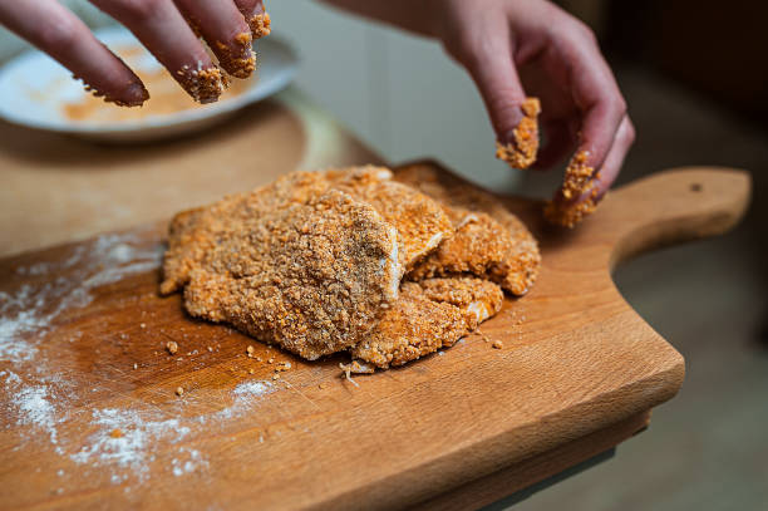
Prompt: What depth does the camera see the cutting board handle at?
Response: 20.8 inches

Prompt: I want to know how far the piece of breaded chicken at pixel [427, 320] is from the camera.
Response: 16.8 inches

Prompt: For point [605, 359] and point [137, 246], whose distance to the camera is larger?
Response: point [137, 246]

